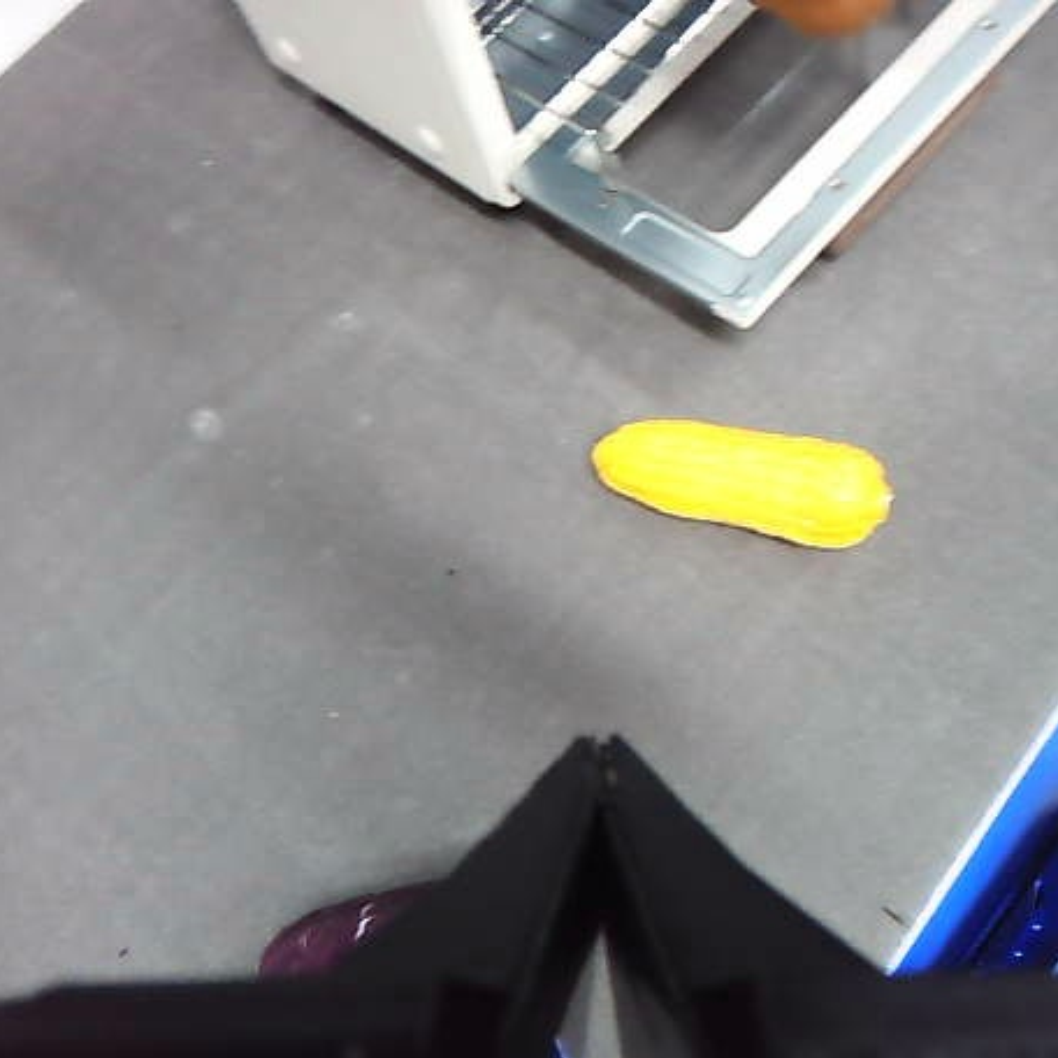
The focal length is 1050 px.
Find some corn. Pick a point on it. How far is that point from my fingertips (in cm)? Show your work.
Where the fingertips would meet: pixel (606, 812), depth ~ 12.3 cm
Corn: pixel (815, 493), depth ~ 44.2 cm
Ahead = object depth - fingertip depth = 44.2 - 12.3 = 31.9 cm
Right of the fingertips ~ 9.0 cm
Down from the fingertips ~ -5.7 cm
Distance = sqrt(ahead**2 + right**2 + down**2) = sqrt(31.9**2 + 9.0**2 + (-5.7)**2) = 33.6 cm
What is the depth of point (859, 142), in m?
0.501
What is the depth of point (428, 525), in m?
0.521
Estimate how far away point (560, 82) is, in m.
0.585
